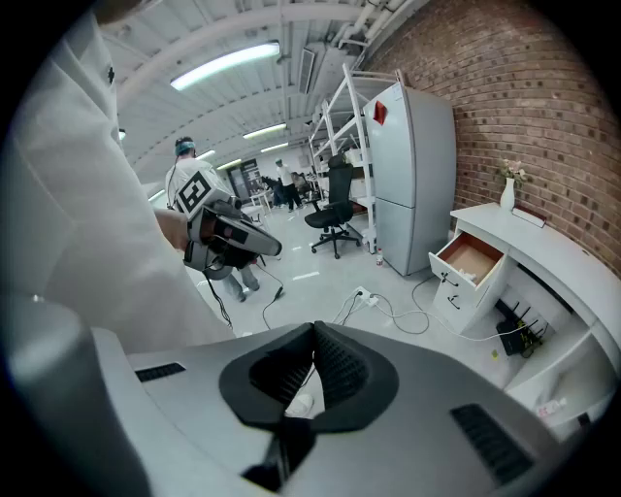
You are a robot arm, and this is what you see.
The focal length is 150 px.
Query: Checking: how far is point (x=310, y=301) from my camera right now? (Unit: m) Tell me briefly.
Result: That's 1.37 m.
Query: What's the 3D distance point (x=317, y=278) to point (x=378, y=313)? (Unit: m) Tell me briefly.
Result: Best guess: 0.75 m.
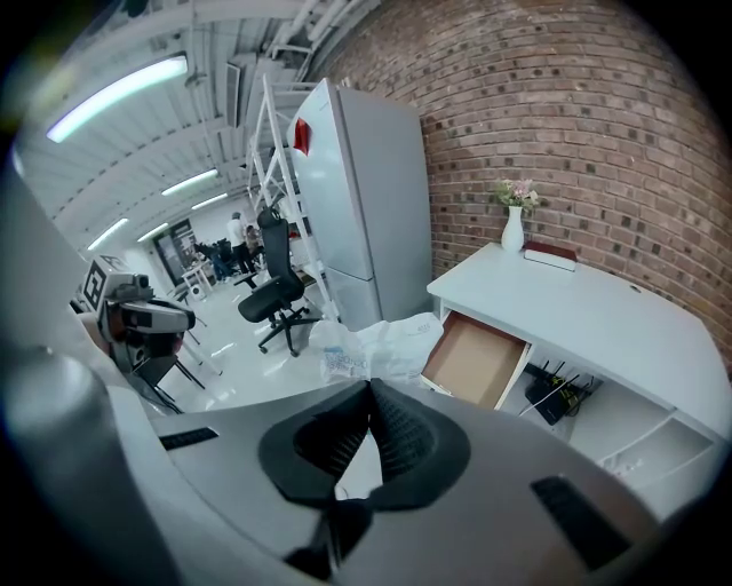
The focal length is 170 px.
Query: Checking: how far is point (x=499, y=269) from my camera right now? (Unit: m) Tell me briefly.
Result: That's 0.58 m.
Query: What's the 3D distance point (x=288, y=200) to the vase @ (x=514, y=228)? (Unit: m) Tell me briefly.
Result: Best guess: 1.48 m.
